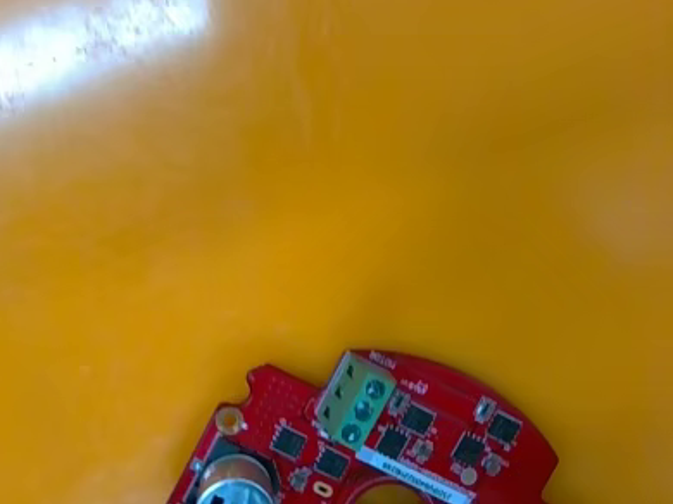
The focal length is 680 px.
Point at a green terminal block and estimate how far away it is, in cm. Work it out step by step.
Location: (354, 397)
Endpoints: (335, 438), (372, 364)
Size in the image = sqrt((372 - 335)^2 + (438 - 364)^2) = 83 px
Actual size: about 1.8 cm
Depth = focal length * actual size / size in the image = 680 * 1.8 / 83 = 14.7 cm
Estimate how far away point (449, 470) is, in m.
0.149
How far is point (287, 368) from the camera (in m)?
0.151
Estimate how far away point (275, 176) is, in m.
0.140
